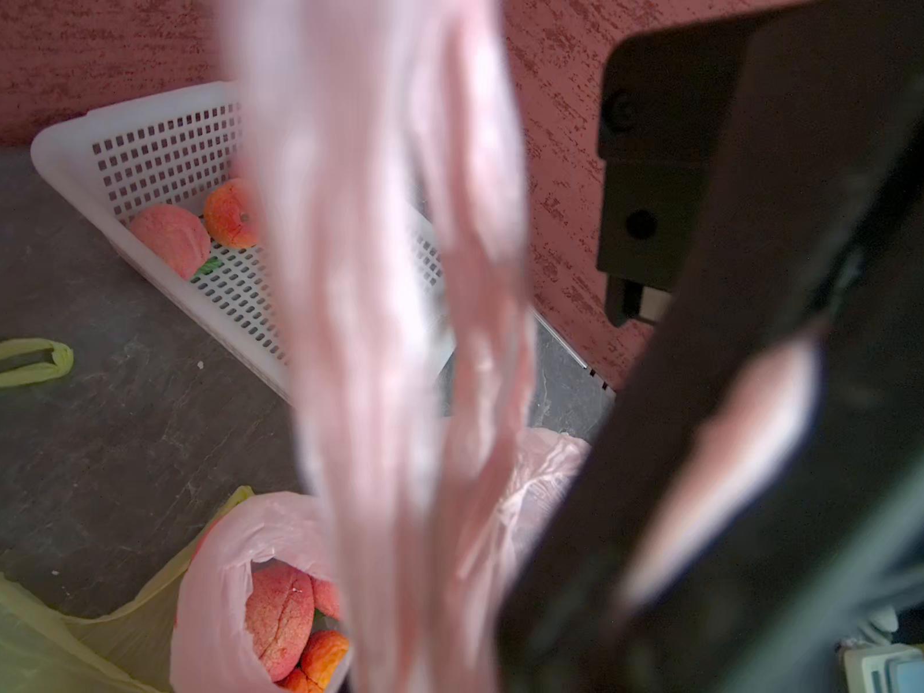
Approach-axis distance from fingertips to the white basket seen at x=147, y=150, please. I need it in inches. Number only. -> 13.6
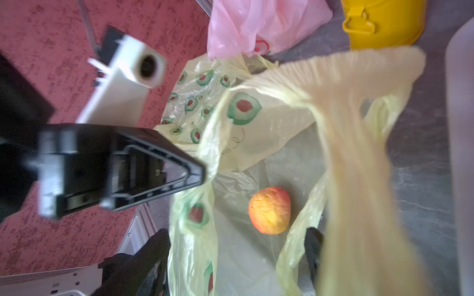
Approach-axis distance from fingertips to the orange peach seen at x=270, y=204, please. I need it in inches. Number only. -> 5.1
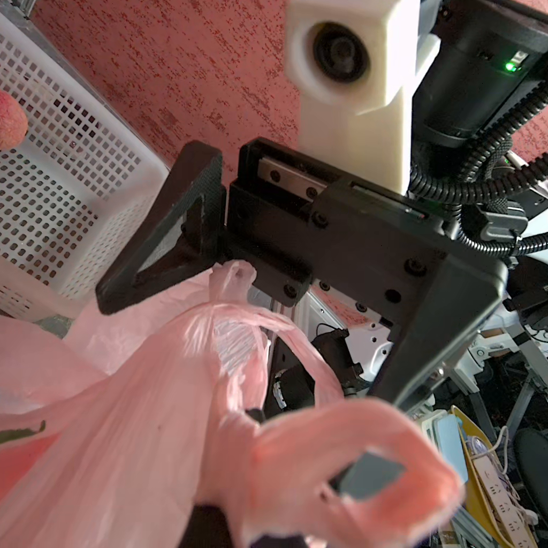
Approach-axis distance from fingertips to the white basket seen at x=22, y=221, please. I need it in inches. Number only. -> 12.2
